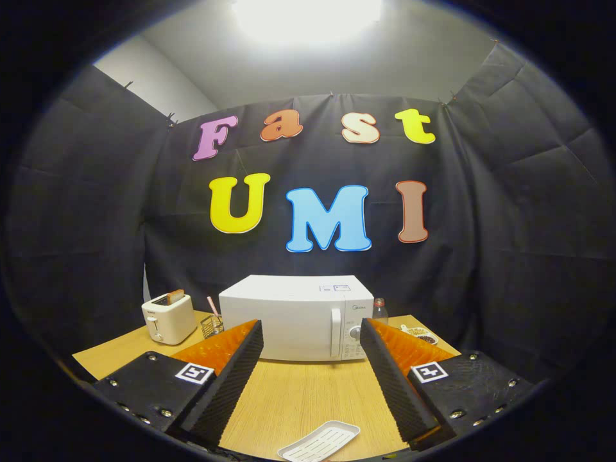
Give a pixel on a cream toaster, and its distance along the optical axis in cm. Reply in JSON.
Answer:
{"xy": [168, 317], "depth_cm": 48.7}

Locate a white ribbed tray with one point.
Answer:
(320, 441)

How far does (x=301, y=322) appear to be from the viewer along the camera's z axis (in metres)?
0.460

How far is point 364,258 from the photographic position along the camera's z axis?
2.669ft

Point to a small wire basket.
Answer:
[212, 326]

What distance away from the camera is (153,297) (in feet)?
2.889

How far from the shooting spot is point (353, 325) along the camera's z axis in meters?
0.455

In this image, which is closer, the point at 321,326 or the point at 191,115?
the point at 321,326

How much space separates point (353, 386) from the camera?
0.348 meters

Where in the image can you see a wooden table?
[303, 397]

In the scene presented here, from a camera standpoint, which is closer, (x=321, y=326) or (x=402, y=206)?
(x=321, y=326)

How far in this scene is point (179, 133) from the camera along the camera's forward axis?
1.014 m

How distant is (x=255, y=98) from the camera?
78.03 inches

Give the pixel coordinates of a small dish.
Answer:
(419, 333)

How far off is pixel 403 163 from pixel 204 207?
950 millimetres

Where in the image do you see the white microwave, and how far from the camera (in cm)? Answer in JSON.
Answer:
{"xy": [297, 316], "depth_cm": 46.1}

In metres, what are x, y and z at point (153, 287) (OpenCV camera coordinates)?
(-0.856, 0.343, 0.882)

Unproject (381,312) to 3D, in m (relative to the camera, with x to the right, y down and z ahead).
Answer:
(0.192, 0.244, 0.491)

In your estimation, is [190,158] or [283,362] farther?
[190,158]

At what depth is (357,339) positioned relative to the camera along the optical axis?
453 mm

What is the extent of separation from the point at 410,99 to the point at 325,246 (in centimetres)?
108.0

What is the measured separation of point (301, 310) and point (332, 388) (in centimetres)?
24.0

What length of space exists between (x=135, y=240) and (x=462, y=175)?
1.640 m
